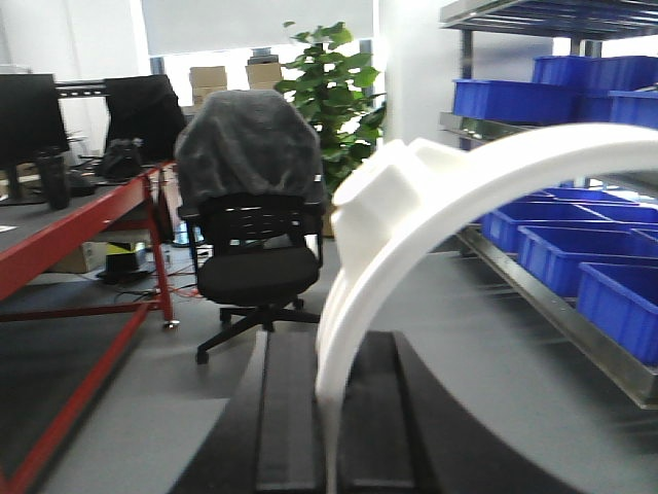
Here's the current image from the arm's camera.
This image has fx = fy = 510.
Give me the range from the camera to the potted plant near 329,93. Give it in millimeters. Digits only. 3214
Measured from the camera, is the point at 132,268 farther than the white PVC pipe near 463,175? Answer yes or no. Yes.
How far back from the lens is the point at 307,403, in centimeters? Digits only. 8.5
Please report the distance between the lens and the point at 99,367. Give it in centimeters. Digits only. 195.3
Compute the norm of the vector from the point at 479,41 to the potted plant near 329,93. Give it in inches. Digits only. 37.2
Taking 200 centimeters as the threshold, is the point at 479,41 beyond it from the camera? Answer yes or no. Yes.
